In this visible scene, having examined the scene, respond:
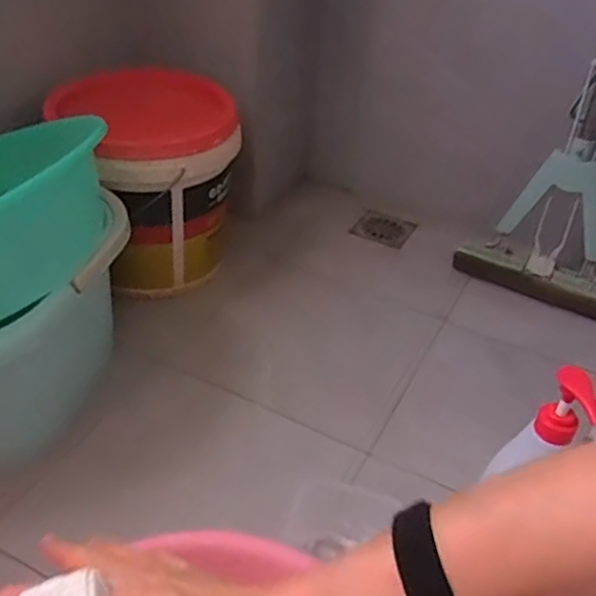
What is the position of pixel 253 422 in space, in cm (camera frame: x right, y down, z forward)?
(-5.6, 15.4, 80.7)

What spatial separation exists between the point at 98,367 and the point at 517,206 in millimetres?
693

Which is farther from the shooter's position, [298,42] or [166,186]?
[298,42]

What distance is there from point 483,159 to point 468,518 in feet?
3.57

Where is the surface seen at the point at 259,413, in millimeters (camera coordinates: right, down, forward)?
(-48, 145, 818)

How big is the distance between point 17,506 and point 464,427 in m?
0.53

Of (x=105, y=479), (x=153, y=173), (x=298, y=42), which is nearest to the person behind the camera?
(x=105, y=479)

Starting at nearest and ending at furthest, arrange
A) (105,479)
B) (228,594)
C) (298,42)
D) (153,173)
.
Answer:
(228,594) < (105,479) < (153,173) < (298,42)

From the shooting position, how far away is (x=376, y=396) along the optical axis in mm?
863

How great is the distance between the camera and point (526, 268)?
1.06 metres

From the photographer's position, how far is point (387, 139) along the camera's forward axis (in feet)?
4.28

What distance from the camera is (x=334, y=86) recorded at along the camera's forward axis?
1.22m

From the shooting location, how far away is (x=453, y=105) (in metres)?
1.24

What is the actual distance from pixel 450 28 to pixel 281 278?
0.53 metres

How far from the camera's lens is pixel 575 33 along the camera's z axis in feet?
3.24

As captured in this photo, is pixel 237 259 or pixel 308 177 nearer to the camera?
pixel 237 259

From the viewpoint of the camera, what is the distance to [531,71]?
1106 mm

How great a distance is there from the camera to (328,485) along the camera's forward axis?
634 mm

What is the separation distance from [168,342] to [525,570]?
68.2 centimetres

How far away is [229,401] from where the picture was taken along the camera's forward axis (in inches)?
32.71

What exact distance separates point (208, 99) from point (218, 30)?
24.4 cm

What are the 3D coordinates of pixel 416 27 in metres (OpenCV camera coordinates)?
(0.208, -0.475, 1.132)

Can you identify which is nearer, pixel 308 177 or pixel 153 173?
pixel 153 173
